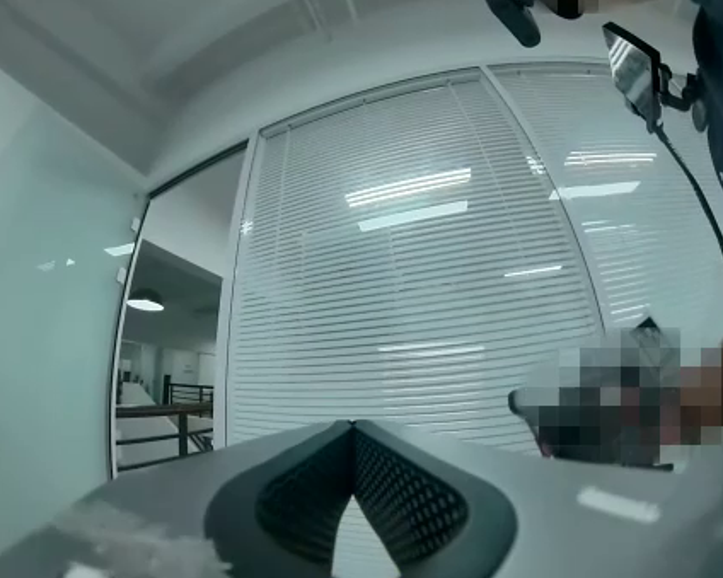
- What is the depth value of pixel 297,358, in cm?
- Approx. 72.2 centimetres
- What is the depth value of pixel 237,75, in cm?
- Approx. 144.1 centimetres
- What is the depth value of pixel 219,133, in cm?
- Approx. 117.6 centimetres
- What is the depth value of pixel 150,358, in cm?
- Approx. 233.9 centimetres
